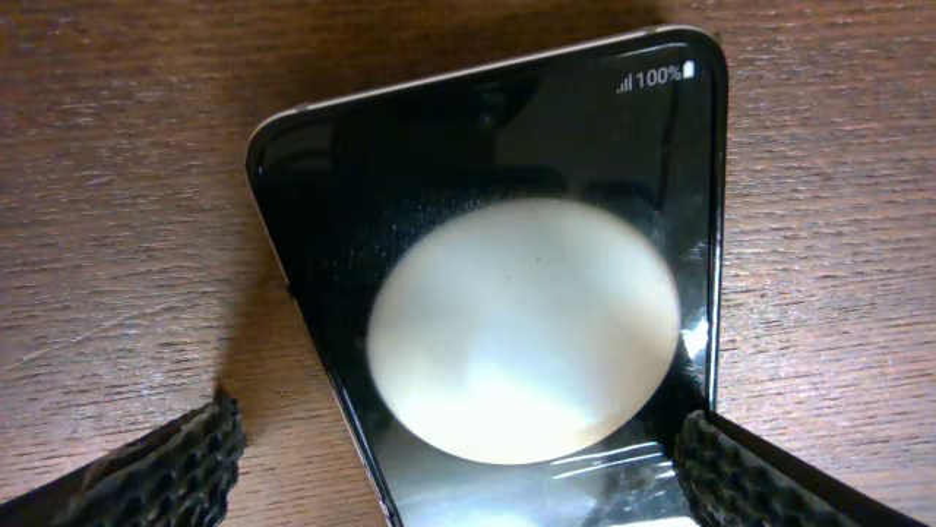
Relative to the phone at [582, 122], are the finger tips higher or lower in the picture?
lower

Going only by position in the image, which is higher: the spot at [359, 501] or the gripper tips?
the gripper tips

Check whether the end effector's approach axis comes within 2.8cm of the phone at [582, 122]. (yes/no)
no

